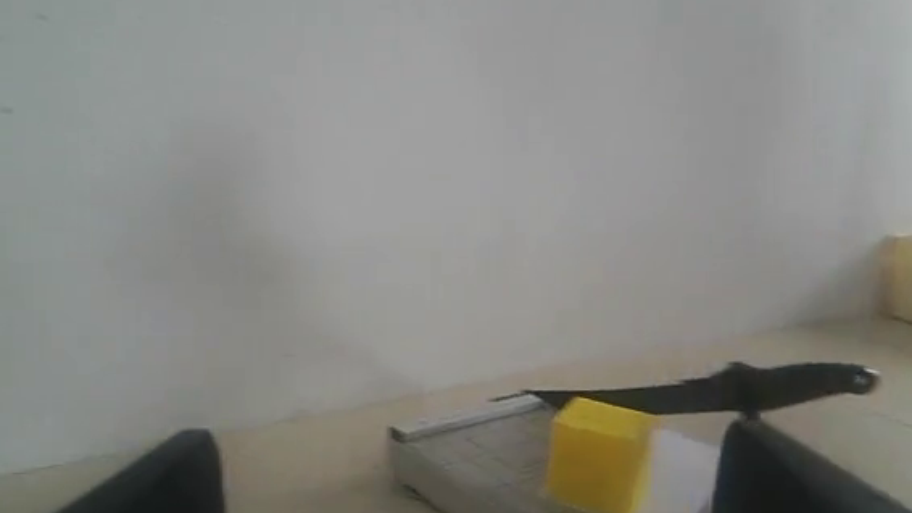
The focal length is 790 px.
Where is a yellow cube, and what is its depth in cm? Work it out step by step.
Position in the image: (600, 452)
Edges: (585, 510), (611, 405)
Apparent size = sqrt((611 - 585)^2 + (510 - 405)^2) = 108 px
Physical size ≈ 8.0 cm
Distance = focal length * physical size / apparent size = 790 * 8.0 / 108 = 58.5 cm
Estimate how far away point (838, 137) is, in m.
1.170
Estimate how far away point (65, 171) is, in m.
0.610
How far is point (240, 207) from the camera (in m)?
0.693
